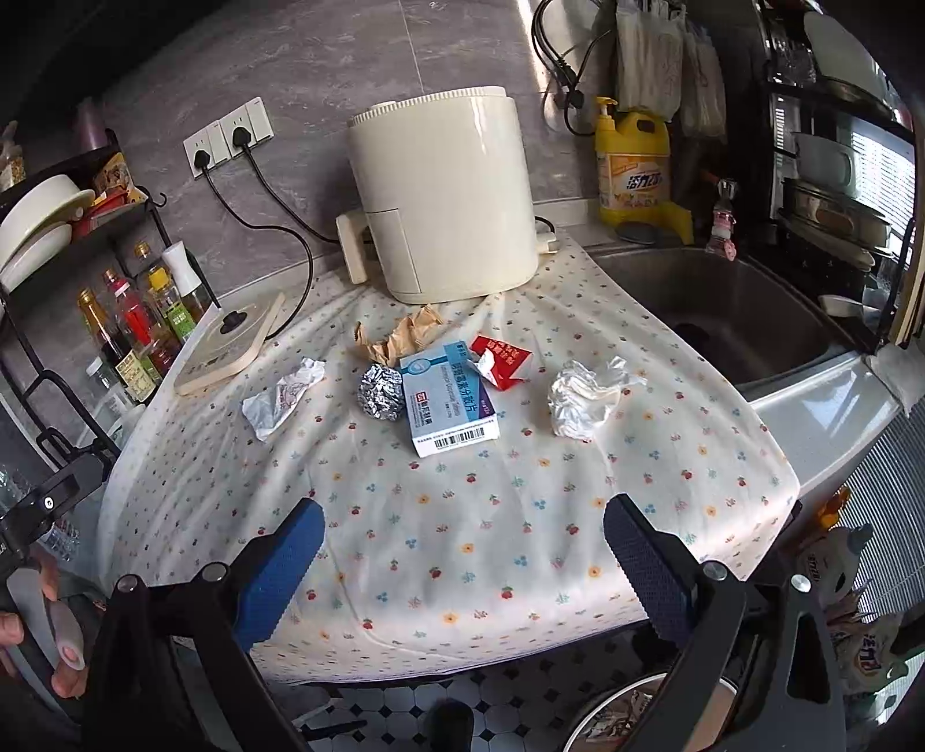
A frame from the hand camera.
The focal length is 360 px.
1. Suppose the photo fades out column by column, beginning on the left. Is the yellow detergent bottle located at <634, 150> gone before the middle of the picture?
no
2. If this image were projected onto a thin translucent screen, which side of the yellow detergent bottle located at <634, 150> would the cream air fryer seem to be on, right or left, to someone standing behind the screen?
right
